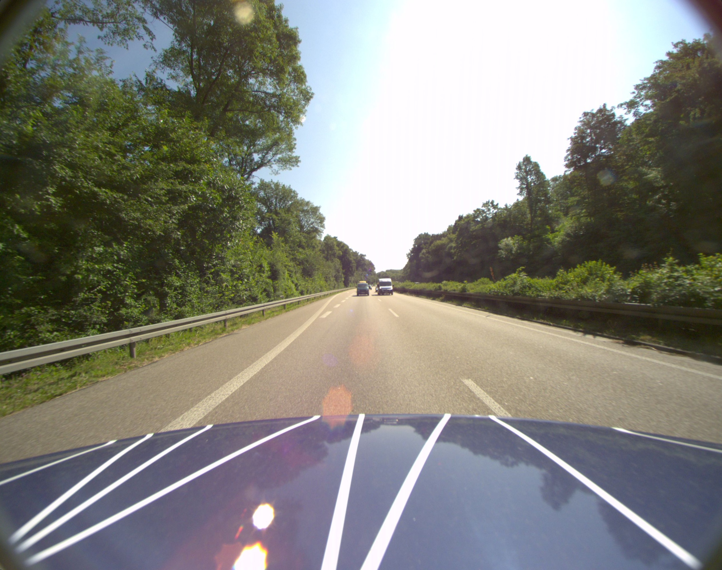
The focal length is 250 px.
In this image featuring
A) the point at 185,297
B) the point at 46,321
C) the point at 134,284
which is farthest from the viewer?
the point at 185,297

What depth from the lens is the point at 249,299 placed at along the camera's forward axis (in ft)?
52.4

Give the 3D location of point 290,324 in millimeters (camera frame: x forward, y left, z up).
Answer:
(11675, 3293, -1666)

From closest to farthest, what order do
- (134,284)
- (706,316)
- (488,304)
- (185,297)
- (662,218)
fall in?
(706,316) < (134,284) < (185,297) < (488,304) < (662,218)

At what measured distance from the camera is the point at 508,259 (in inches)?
1649

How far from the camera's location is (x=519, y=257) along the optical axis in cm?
3936

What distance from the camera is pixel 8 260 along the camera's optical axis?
5.01 metres

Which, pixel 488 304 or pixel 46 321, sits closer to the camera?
pixel 46 321

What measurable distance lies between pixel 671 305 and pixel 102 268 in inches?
548

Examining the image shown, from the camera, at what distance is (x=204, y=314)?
11.0 m

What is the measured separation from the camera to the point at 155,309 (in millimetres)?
8155

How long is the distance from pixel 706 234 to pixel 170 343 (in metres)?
32.2

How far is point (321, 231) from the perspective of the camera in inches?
2725

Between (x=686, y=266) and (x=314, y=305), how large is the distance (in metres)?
30.1

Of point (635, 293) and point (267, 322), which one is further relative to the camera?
point (267, 322)

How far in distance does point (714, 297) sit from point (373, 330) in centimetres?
775

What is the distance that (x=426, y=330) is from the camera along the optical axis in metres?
8.96

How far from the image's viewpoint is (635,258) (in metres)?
22.8

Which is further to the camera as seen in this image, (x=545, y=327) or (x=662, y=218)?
(x=662, y=218)

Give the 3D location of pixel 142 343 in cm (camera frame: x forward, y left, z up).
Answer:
(586, 509, -128)

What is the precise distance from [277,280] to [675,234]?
107 feet

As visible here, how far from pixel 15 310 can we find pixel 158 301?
406cm

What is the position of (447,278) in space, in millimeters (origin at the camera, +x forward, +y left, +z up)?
(69839, -23479, 2668)
